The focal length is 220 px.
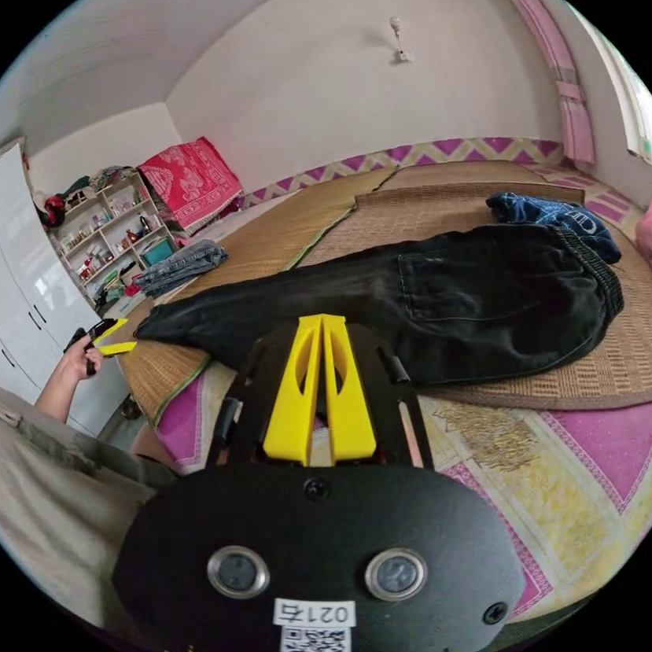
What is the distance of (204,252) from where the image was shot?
31.97 inches

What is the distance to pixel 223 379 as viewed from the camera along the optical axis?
35.6 centimetres

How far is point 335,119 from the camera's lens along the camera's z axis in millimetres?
1437

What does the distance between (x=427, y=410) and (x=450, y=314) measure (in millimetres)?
125

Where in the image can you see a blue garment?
(550, 211)

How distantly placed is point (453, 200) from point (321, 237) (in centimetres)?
46.9

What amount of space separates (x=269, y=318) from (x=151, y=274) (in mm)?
724

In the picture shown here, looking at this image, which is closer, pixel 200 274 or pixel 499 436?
pixel 499 436

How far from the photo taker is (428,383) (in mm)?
215

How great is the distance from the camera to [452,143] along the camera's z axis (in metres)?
1.178

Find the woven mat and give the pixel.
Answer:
(635,359)

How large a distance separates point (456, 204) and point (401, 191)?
22.5 cm

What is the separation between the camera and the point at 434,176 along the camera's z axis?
1.014 meters

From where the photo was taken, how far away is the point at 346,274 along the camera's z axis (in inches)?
16.94

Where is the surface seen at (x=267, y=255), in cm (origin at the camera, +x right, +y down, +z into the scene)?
(-19.5, -23.3, 70.4)

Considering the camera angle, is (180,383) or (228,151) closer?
(180,383)

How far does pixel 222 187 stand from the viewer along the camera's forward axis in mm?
2201

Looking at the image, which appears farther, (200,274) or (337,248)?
(200,274)

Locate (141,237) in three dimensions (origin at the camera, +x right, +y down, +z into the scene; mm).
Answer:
(-2036, -960, 1868)

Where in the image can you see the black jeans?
[456, 295]
